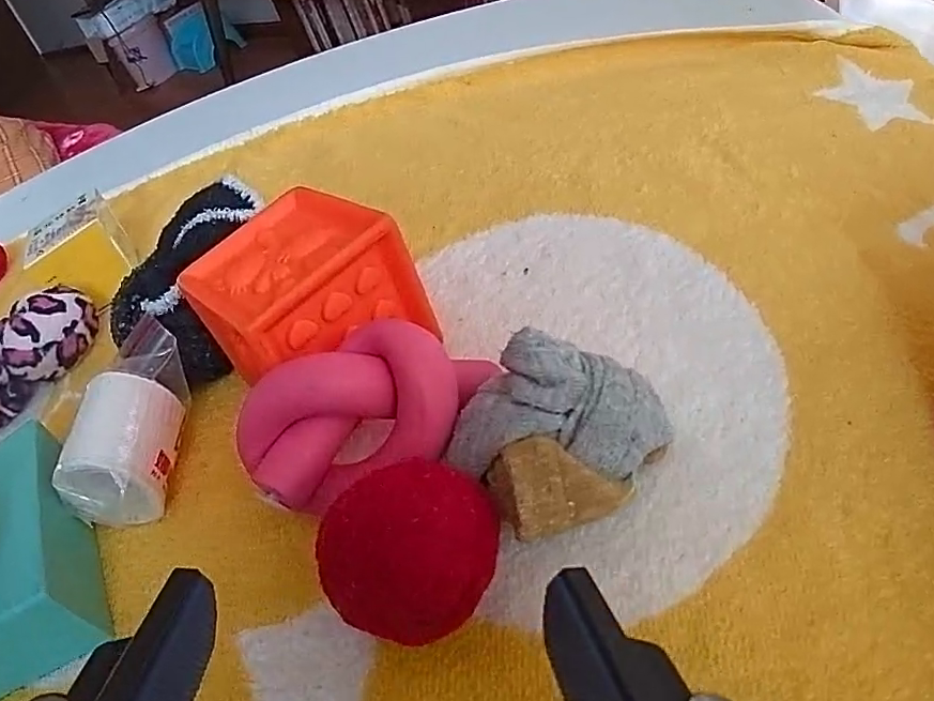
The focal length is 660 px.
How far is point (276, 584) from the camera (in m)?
0.177
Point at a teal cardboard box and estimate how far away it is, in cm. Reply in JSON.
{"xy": [25, 614], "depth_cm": 16.2}
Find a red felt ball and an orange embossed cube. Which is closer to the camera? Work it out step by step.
Red felt ball: pixel (404, 547), depth ≈ 13.2 cm
Orange embossed cube: pixel (316, 267), depth ≈ 17.8 cm
Comparison: 13.2 < 17.8
Answer: red felt ball
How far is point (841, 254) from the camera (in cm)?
17.7
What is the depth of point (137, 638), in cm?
9.3
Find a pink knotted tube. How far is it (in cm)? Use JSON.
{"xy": [393, 372], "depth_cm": 16.4}
